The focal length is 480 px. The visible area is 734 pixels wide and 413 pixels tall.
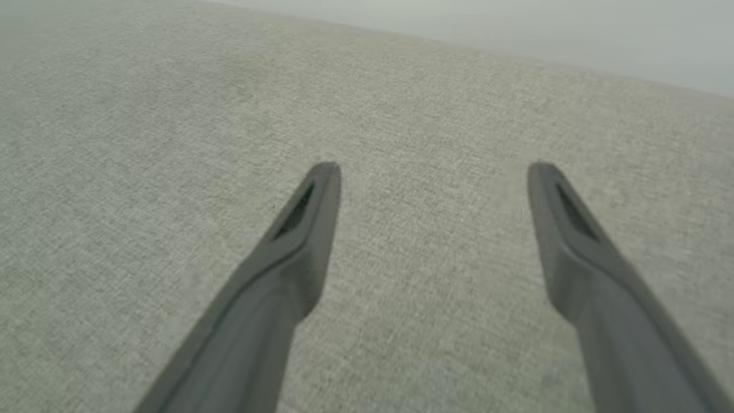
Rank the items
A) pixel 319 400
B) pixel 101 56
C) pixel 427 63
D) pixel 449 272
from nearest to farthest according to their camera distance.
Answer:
pixel 319 400 → pixel 449 272 → pixel 427 63 → pixel 101 56

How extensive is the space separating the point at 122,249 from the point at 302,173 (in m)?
0.073

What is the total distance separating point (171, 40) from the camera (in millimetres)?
351

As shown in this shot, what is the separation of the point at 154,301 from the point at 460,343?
0.337 ft

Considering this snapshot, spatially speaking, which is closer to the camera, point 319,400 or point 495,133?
point 319,400

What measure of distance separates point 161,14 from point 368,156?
30.0cm

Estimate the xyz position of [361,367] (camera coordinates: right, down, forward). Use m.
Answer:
(-0.001, 0.046, 0.143)

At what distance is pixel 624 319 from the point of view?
6.8 cm

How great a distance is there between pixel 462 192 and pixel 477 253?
0.103 ft

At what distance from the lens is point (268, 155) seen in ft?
0.728

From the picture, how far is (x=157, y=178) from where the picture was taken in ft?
0.722

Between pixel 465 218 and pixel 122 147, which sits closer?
pixel 465 218

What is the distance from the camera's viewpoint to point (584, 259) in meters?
0.077

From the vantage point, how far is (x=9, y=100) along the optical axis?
30.2cm

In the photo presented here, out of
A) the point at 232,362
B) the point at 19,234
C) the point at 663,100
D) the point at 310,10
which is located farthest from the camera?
the point at 310,10

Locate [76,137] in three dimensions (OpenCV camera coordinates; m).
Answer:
(-0.149, -0.036, 0.256)

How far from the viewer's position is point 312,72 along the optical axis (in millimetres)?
283

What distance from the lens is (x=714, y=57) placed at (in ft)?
1.157

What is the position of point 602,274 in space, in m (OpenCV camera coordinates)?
(0.038, 0.011, 0.074)

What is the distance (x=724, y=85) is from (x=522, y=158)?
0.306 m

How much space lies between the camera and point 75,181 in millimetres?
227

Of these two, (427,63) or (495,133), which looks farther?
(427,63)

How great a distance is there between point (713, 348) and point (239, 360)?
131 mm
